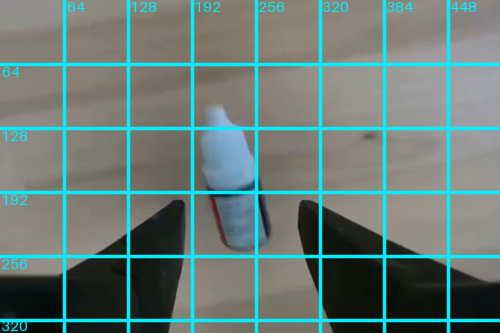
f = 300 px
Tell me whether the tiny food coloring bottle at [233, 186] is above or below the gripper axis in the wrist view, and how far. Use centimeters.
Up by 1.6 centimetres
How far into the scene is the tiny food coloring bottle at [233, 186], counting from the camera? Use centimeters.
9.7 centimetres
